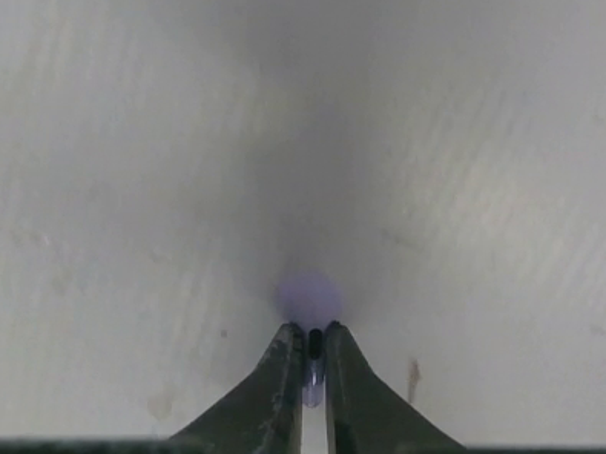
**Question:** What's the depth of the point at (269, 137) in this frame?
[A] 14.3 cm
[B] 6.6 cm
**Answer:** [A]

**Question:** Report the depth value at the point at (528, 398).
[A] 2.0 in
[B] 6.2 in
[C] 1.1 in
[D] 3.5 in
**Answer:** [B]

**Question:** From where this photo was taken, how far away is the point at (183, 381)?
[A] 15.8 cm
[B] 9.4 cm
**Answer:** [A]

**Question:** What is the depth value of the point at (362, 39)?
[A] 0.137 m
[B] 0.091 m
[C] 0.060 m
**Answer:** [A]

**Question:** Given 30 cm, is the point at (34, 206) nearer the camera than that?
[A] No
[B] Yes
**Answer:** [B]

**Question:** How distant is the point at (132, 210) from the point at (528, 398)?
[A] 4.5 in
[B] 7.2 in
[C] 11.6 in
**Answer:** [A]

